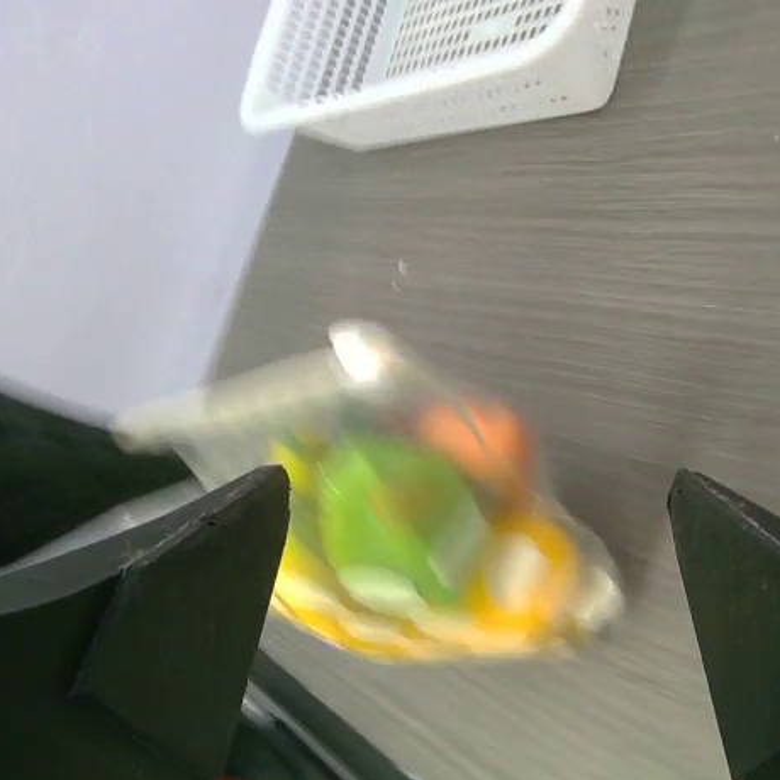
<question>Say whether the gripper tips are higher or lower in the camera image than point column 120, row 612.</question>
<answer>In the camera image, the gripper tips appear higher than point column 120, row 612.</answer>
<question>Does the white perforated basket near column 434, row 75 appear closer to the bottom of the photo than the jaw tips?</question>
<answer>No.</answer>
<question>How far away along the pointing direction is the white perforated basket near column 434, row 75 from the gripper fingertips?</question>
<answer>The fingertips would draw even with the white perforated basket near column 434, row 75 after a forward move of 34.0 cm.</answer>
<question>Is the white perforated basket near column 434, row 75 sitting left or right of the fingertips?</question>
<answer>Measured against the claw, the white perforated basket near column 434, row 75 lies left.</answer>
